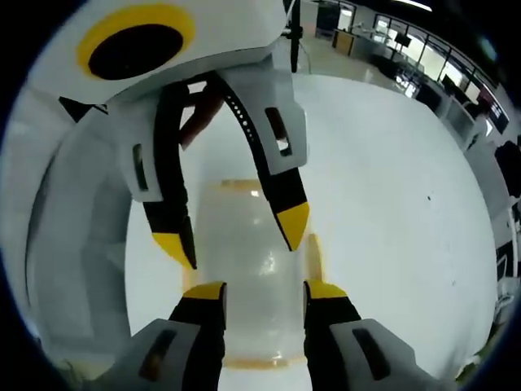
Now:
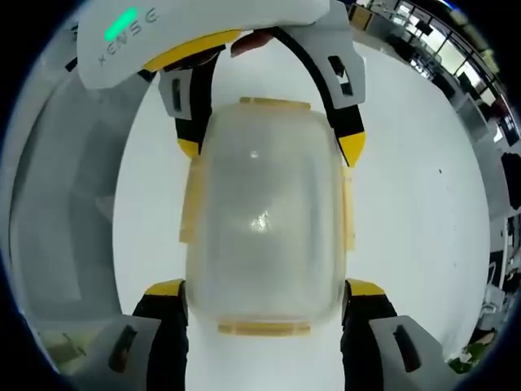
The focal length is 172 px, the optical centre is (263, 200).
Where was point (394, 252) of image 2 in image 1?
[379, 292]
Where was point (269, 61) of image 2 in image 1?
hidden
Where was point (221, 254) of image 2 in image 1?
hidden
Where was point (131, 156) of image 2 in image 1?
[137, 219]
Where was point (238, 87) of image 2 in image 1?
[226, 153]
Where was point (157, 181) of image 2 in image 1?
hidden
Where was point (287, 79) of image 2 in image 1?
hidden
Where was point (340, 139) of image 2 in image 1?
moved
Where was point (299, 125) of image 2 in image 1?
hidden
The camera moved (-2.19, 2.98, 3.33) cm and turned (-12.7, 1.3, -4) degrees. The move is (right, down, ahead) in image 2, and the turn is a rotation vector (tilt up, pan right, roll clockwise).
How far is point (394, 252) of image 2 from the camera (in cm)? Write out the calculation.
Match in image 1: (379, 292)
Lens distortion: too large to triangulate
Estimated depth: about 17.2 cm
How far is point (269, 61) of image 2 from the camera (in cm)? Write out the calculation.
Match in image 1: hidden, so can't triangulate
Estimated depth: about 24.4 cm
